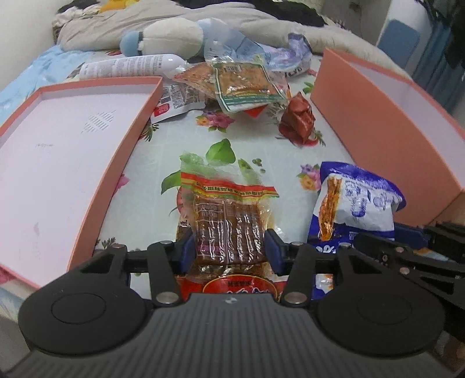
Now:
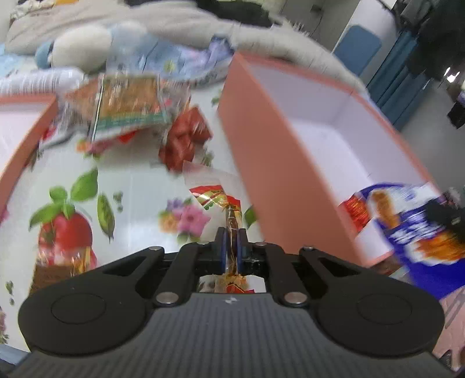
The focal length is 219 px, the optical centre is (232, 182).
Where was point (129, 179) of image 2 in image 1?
[262, 148]
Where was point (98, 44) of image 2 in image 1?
[193, 34]
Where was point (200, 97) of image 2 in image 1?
[293, 86]
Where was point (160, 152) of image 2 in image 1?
[280, 128]
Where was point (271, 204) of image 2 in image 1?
[383, 165]
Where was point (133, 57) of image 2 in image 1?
[224, 49]
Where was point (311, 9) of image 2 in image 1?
[349, 6]
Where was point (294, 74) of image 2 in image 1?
[369, 67]
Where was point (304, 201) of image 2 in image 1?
[414, 155]
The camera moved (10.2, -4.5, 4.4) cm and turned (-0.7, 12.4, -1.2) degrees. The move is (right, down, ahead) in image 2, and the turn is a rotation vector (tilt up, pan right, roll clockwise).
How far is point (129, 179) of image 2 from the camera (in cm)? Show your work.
Match in image 1: (262, 148)
Lens distortion: too large to triangulate
Depth ≈ 24.1 cm
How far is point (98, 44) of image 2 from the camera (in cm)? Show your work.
Match in image 1: (193, 34)
Lens distortion: too large to triangulate
Depth ≈ 28.2 cm
